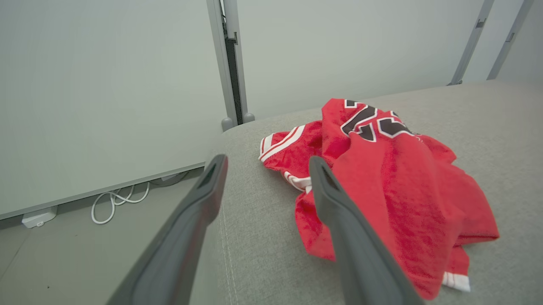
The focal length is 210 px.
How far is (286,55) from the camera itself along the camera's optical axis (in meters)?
0.660

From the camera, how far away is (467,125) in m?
0.360

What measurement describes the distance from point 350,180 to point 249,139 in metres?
0.248

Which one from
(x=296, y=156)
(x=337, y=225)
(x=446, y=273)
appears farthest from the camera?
(x=296, y=156)

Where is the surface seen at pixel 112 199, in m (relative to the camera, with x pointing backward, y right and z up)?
(-0.754, -0.580, -0.177)

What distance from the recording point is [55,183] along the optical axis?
63.5 centimetres

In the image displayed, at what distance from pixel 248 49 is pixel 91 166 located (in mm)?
618

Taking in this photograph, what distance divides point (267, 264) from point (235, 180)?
0.441 feet

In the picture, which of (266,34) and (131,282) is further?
(266,34)

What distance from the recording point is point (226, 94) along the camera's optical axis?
0.674 meters

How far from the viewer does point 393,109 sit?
43.4 cm

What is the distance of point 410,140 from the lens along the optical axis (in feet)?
0.601

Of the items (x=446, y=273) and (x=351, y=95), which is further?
(x=351, y=95)

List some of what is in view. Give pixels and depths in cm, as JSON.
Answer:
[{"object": "clothing", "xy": [382, 178], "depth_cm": 17.2}, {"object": "seat", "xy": [262, 237], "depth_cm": 23.2}]

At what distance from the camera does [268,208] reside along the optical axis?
0.258 m

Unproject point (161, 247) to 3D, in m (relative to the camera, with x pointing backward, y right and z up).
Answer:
(-0.061, -0.032, -0.029)

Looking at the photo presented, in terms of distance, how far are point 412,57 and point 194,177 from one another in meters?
1.013

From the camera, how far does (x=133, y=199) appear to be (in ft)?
2.471
